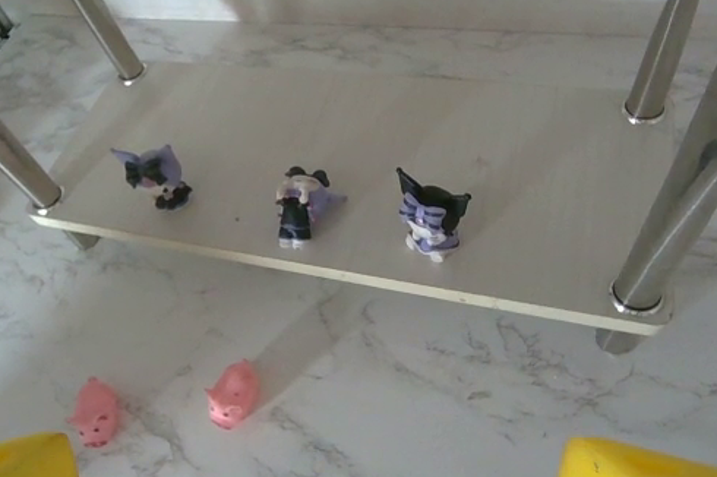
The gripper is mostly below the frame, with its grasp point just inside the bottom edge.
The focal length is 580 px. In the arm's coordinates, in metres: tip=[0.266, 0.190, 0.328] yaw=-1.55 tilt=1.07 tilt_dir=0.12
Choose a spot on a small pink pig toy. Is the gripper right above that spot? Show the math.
Small pink pig toy: pixel (233, 398)
Spot straight below the gripper: below the picture
Offset right in the picture ≈ -0.116 m
Offset up in the picture ≈ 0.126 m
Picture right, in the arm's axes = (cos(yaw), sin(yaw)) = (cos(-1.55), sin(-1.55)) = (0.021, -1.000)
Picture up, in the arm's axes = (-sin(yaw), cos(yaw)) = (1.000, 0.021)
Move = offset right × picture right + offset up × picture up = -0.116 × (0.021, -1.000) + 0.126 × (1.000, 0.021) = (0.124, 0.119) m
New position = tip + move = (0.266, 0.190) + (0.124, 0.119) = (0.390, 0.309) m
Distance to move = √(0.124² + 0.119²) = 0.172 m
Lined up (within 0.02 m)? 0.172 ≥ 0.02, so no
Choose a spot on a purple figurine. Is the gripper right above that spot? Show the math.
Purple figurine: pixel (155, 171)
Spot straight below the gripper: below the picture
Offset right in the picture ≈ -0.156 m
Offset up in the picture ≈ 0.262 m
Picture right, in the arm's axes = (cos(yaw), sin(yaw)) = (cos(-1.55), sin(-1.55)) = (0.021, -1.000)
Picture up, in the arm's axes = (-sin(yaw), cos(yaw)) = (1.000, 0.021)
Move = offset right × picture right + offset up × picture up = -0.156 × (0.021, -1.000) + 0.262 × (1.000, 0.021) = (0.259, 0.162) m
New position = tip + move = (0.266, 0.190) + (0.259, 0.162) = (0.525, 0.352) m
Distance to move = √(0.259² + 0.162²) = 0.305 m
Lined up (within 0.02 m)? 0.305 ≥ 0.02, so no
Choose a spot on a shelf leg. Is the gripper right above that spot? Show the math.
Shelf leg: pixel (672, 29)
Spot straight below the gripper: below the picture
Offset right in the picture ≈ 0.198 m
Offset up in the picture ≈ 0.296 m
Picture right, in the arm's axes = (cos(yaw), sin(yaw)) = (cos(-1.55), sin(-1.55)) = (0.021, -1.000)
Picture up, in the arm's axes = (-sin(yaw), cos(yaw)) = (1.000, 0.021)
Move = offset right × picture right + offset up × picture up = 0.198 × (0.021, -1.000) + 0.296 × (1.000, 0.021) = (0.300, -0.192) m
New position = tip + move = (0.266, 0.190) + (0.300, -0.192) = (0.566, -0.002) m
Distance to move = √(0.300² + (-0.192)²) = 0.356 m
Lined up (within 0.02 m)? 0.356 ≥ 0.02, so no
